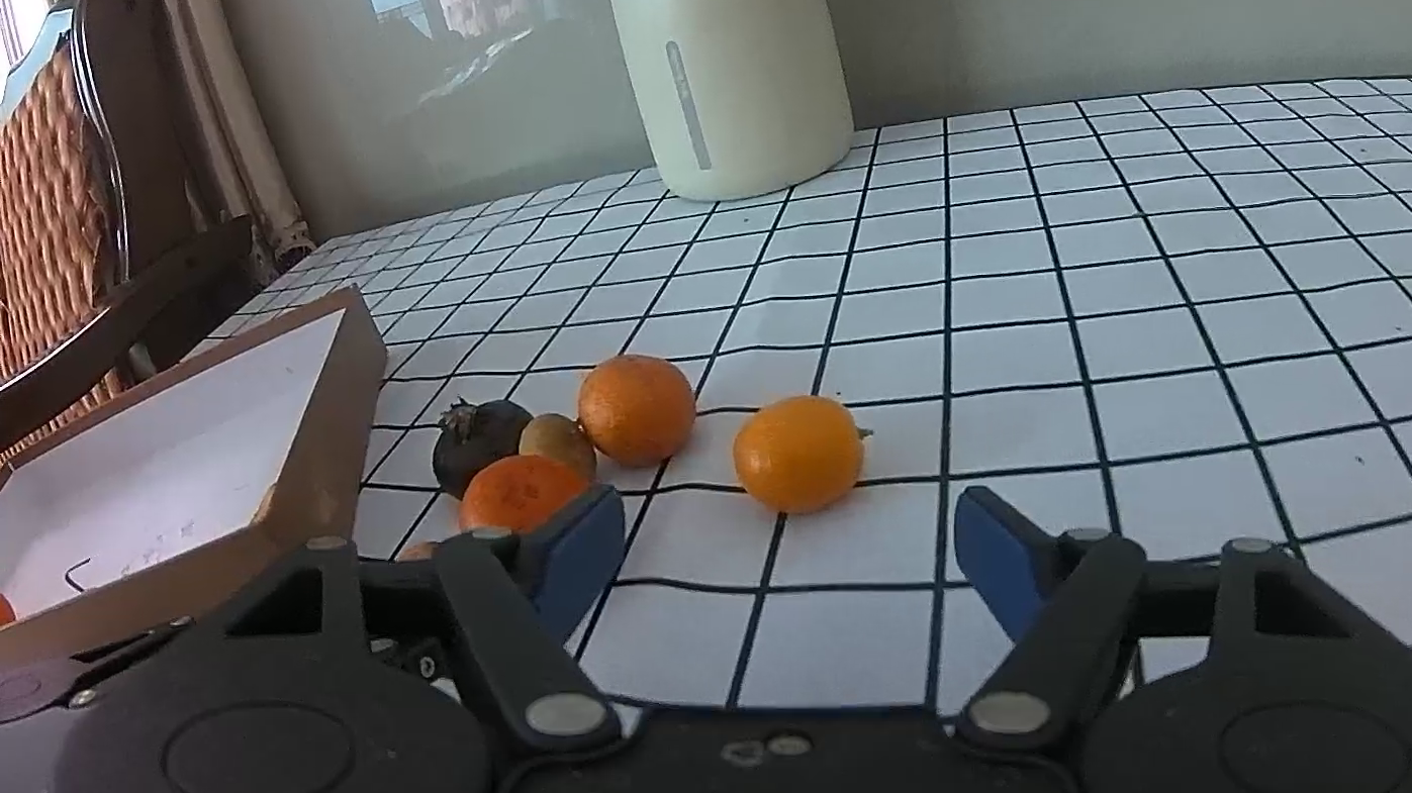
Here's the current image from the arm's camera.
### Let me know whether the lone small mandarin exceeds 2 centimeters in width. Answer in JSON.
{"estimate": true}

